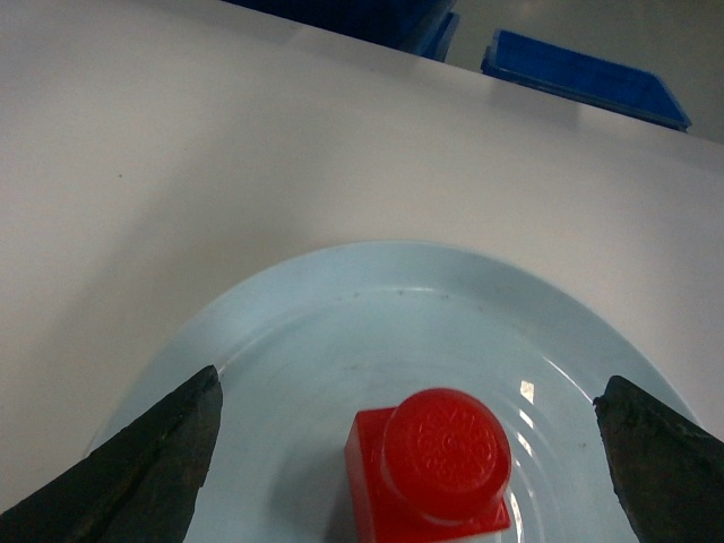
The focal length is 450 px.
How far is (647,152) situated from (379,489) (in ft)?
0.87

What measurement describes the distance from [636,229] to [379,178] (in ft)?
0.44

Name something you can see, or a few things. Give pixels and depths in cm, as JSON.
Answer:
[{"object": "pale blue plate", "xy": [339, 329], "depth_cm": 16.5}, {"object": "small red one-stud brick", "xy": [431, 476], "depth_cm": 8.8}]

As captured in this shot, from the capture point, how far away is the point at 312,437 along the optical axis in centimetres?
14.3

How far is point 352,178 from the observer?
21.9 centimetres

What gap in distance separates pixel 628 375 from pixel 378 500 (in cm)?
10.8

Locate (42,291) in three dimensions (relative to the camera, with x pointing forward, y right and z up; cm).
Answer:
(16.4, -12.0, -0.4)

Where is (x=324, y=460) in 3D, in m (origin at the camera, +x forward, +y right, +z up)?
(0.140, -0.014, -0.056)

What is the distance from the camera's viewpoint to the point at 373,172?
0.22 m

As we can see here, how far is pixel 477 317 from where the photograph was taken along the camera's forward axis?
6.88 inches

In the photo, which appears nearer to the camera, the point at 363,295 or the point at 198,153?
the point at 363,295

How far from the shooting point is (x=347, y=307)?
6.68 inches

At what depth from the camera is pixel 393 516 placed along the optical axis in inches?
3.86

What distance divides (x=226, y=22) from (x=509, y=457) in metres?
0.30

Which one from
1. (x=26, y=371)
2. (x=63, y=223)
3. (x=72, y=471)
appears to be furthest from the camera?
(x=63, y=223)

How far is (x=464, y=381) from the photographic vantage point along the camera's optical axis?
16.0 cm

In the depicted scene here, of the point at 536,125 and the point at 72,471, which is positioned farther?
the point at 536,125

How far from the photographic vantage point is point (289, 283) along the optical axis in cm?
15.8
